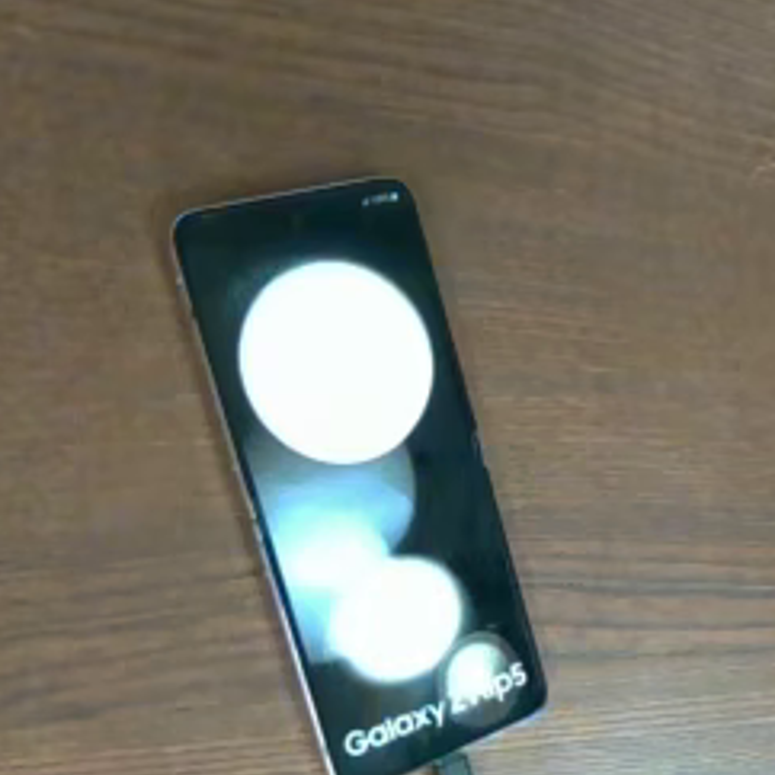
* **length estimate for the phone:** 6.4 in
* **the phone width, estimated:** 2.7 in
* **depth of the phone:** 11.2 in
